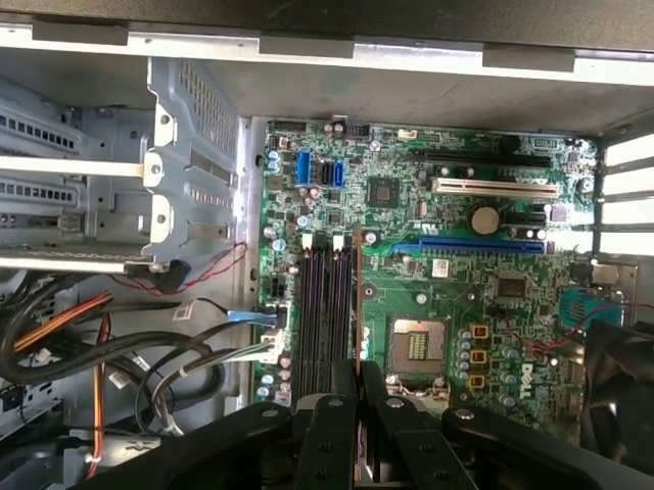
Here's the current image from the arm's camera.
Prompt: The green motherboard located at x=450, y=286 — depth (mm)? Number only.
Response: 296

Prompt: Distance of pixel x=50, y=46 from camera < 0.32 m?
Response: Yes.

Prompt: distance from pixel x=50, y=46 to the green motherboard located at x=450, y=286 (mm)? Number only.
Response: 263

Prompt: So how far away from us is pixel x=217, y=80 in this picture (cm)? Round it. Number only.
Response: 22

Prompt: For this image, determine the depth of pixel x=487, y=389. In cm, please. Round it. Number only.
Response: 30

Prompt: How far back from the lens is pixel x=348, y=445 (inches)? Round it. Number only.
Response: 3

